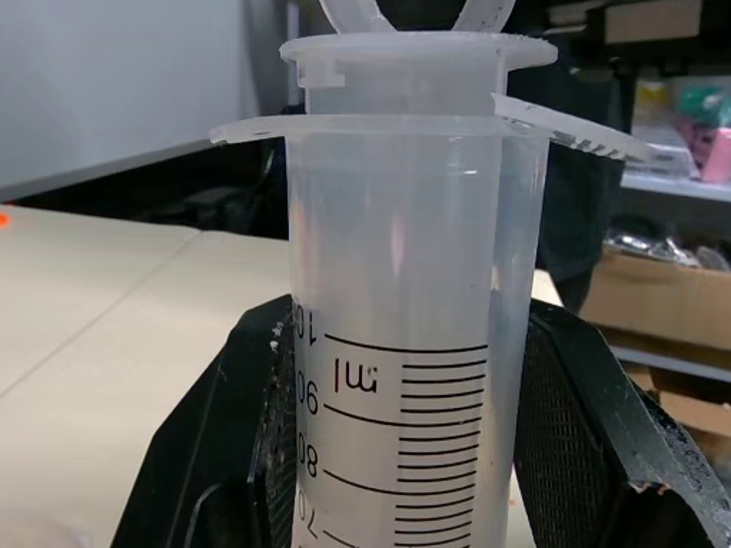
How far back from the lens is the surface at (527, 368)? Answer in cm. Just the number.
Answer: 8.8
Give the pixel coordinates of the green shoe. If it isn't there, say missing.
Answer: missing
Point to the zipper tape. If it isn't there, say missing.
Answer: missing
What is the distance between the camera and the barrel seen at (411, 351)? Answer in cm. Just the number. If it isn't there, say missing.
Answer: 7.7
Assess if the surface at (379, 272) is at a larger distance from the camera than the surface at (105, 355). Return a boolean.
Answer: False
